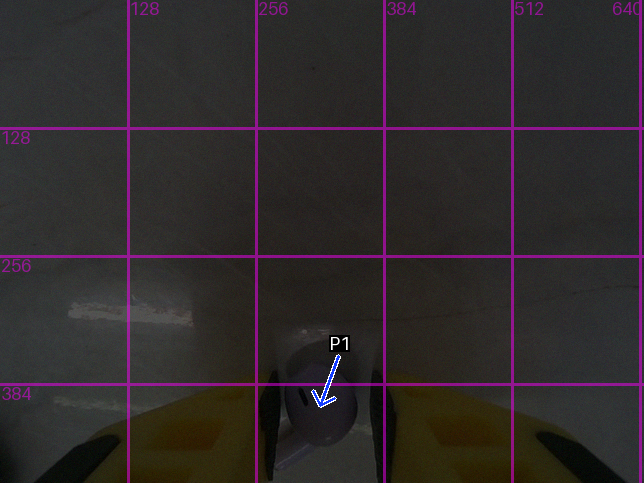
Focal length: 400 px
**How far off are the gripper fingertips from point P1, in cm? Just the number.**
0.8

